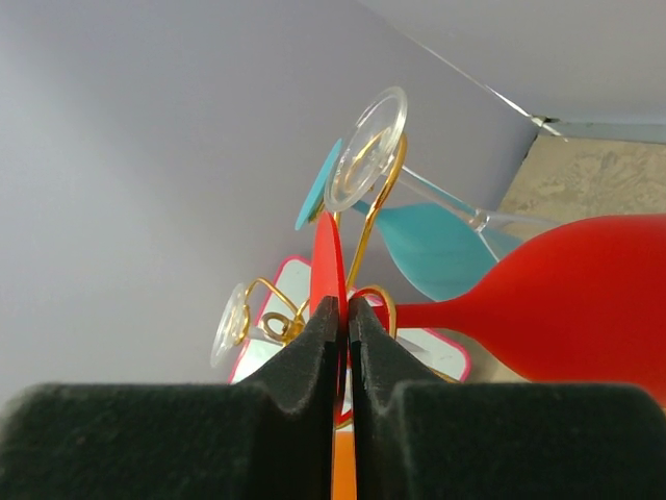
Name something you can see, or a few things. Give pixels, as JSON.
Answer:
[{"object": "red wine glass", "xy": [648, 302]}]

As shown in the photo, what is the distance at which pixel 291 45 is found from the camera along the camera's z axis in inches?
23.57

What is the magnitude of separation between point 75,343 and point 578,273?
0.679 m

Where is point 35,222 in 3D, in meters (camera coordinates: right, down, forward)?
(-0.383, -0.035, 0.593)

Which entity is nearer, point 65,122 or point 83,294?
point 65,122

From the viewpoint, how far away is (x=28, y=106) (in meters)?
0.559

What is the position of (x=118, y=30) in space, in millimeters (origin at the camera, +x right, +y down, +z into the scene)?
(-260, -265, 556)

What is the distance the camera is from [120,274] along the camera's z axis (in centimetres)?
63.1

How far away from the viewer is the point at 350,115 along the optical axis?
25.15 inches

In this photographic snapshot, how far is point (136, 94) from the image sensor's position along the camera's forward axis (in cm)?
57.8

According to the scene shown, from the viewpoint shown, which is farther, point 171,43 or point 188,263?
point 188,263

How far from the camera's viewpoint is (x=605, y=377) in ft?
0.453

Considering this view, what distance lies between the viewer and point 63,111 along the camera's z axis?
0.568 metres

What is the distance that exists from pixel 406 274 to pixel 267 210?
0.348 metres

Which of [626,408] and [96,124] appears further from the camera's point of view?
[96,124]

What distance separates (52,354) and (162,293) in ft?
0.570

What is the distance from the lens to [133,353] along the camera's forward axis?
2.177 feet

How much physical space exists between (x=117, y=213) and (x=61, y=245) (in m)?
0.083
